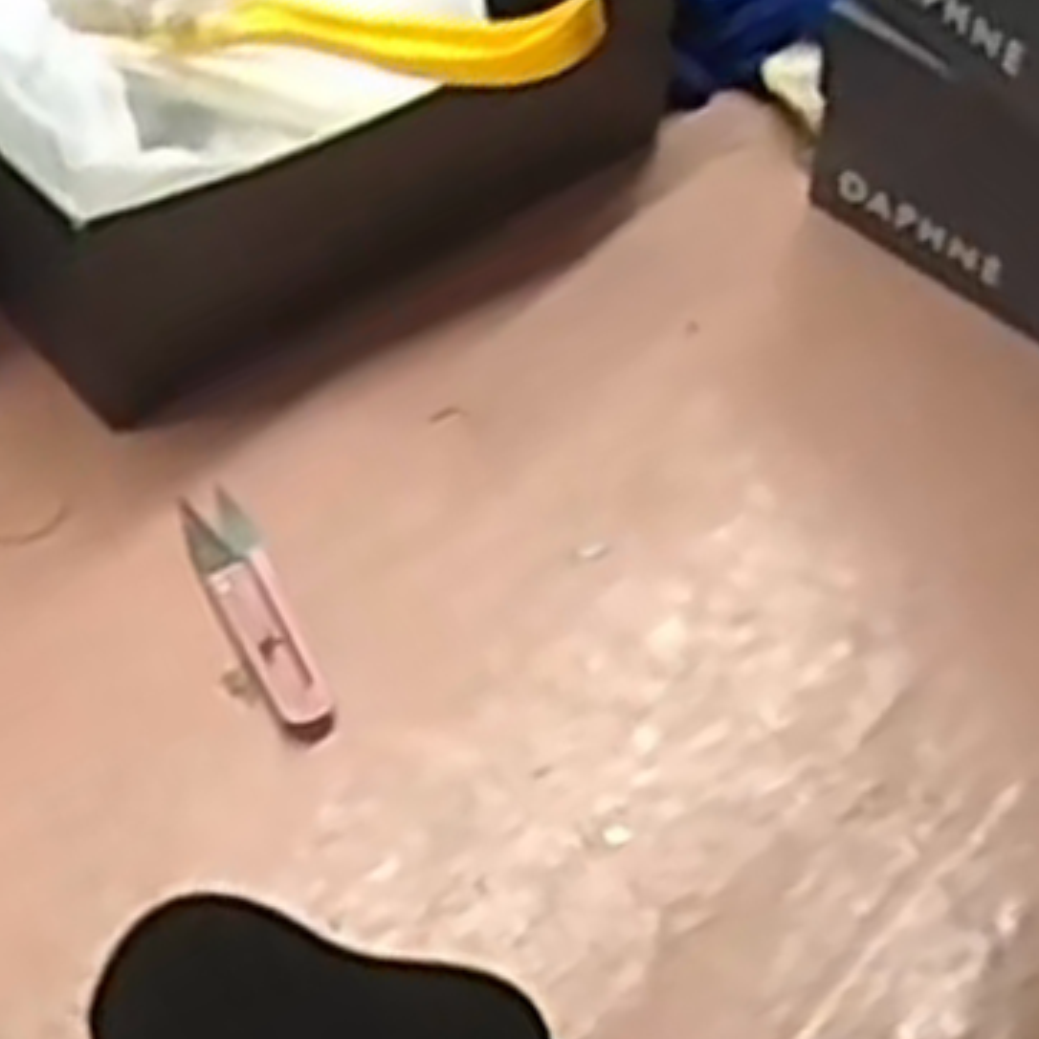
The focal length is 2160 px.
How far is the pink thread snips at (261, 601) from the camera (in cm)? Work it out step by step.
Edges: (195, 495), (313, 743)
Physical size ~ 8.9 cm
Size in pixels = sqrt((313 - 195)**2 + (743 - 495)**2) = 275 px
Depth = focal length * physical size / size in pixels = 2160 * 8.9 / 275 = 69.9 cm
